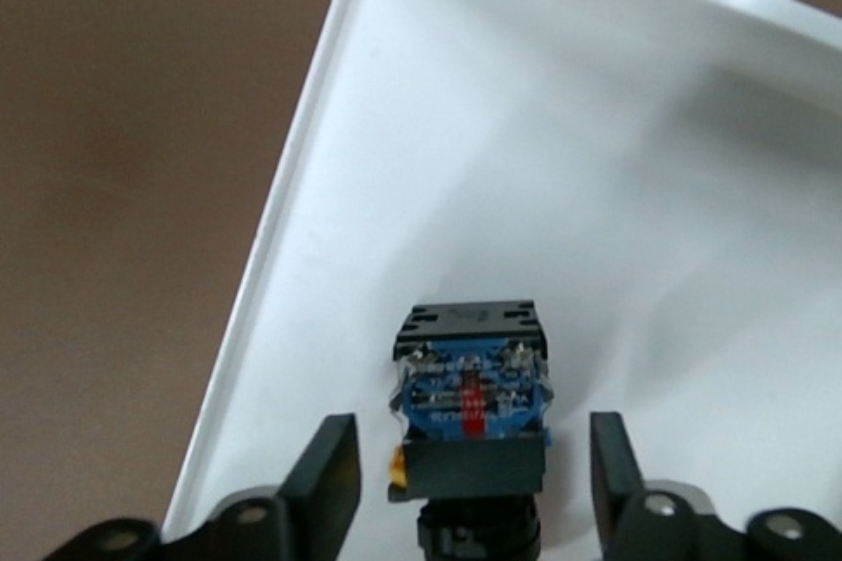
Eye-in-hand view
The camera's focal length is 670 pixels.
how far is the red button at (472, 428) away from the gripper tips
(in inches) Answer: 0.7 in
